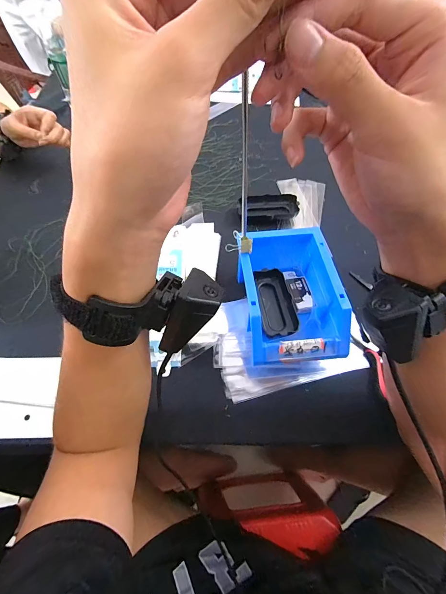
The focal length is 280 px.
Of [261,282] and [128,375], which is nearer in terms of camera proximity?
[128,375]

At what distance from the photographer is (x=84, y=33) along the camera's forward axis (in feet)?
0.328

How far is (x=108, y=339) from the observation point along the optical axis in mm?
177

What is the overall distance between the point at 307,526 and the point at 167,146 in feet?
2.362

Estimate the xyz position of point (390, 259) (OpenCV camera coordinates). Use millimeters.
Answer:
(125, -29, 209)

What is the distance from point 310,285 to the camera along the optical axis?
0.420 meters

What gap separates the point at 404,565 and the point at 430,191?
592 millimetres

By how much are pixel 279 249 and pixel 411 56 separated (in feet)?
1.042

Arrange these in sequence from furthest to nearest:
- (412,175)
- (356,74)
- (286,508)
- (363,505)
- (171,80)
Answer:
(363,505) > (286,508) > (412,175) > (356,74) > (171,80)

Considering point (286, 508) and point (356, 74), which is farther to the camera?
point (286, 508)

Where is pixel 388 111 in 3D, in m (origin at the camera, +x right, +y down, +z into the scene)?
(0.074, -0.083, 0.124)

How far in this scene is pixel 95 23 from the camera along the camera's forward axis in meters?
0.099

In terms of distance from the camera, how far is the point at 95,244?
0.430ft

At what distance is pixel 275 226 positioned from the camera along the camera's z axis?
1.730 feet

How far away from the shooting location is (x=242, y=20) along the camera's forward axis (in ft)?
0.334

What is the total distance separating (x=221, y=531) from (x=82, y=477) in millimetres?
420

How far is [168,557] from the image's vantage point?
46.0 centimetres

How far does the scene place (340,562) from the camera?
0.458 m

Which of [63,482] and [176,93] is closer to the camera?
[176,93]

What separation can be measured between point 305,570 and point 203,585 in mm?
166

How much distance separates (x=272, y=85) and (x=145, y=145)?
0.248 ft

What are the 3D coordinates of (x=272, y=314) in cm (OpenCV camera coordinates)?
(7.4, 2.6, 41.6)

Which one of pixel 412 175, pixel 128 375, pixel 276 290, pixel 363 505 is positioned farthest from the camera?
pixel 363 505
